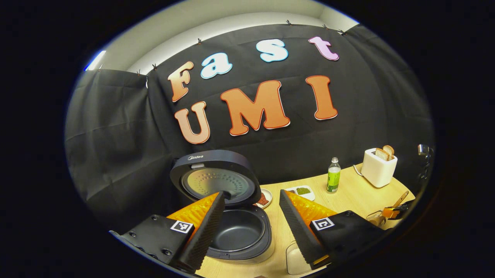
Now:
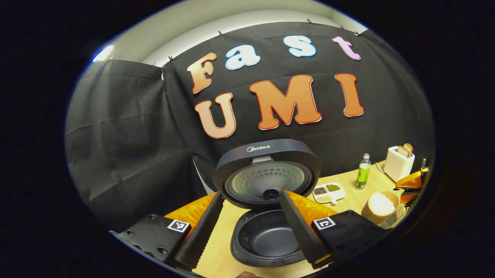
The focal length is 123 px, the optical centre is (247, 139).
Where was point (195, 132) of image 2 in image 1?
[175, 138]
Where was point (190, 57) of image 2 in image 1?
[171, 66]
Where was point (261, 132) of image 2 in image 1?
[232, 137]
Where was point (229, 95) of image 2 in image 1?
[203, 103]
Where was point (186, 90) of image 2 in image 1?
[167, 98]
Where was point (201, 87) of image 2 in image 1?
[179, 96]
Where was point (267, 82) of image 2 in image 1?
[236, 89]
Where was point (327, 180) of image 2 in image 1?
[299, 183]
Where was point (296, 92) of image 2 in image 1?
[264, 98]
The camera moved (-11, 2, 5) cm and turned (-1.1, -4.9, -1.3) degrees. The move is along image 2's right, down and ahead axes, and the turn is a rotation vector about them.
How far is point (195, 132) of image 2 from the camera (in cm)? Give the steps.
In image 1: (175, 138)
Lens distortion: too large to triangulate
Depth by eye ~ 97.4 cm
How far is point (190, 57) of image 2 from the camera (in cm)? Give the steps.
In image 1: (171, 66)
Lens distortion: too large to triangulate
Depth by eye ~ 75.8 cm
